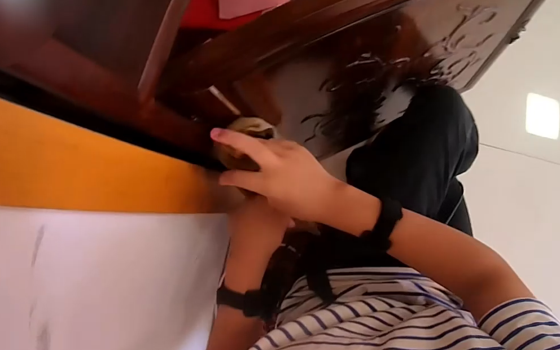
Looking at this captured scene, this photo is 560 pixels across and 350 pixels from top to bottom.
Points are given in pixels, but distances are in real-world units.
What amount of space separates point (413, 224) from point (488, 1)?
345 mm

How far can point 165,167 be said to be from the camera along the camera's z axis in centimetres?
36.5

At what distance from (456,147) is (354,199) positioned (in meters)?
0.23

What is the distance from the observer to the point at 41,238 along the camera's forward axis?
21.4 centimetres

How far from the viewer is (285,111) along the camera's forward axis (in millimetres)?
584

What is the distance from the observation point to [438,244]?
13.07 inches

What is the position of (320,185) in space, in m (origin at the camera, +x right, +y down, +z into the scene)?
(0.045, 0.011, 0.384)

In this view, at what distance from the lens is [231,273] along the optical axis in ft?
1.44

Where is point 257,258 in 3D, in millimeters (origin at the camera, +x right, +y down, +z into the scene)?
(-29, 105, 430)

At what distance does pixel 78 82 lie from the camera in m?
0.21

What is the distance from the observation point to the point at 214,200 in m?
0.50

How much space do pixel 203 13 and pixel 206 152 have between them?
1.526ft

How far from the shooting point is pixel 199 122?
15.82 inches

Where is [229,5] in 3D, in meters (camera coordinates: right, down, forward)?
(-0.115, -0.362, 0.679)

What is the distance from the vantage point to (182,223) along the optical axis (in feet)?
1.44
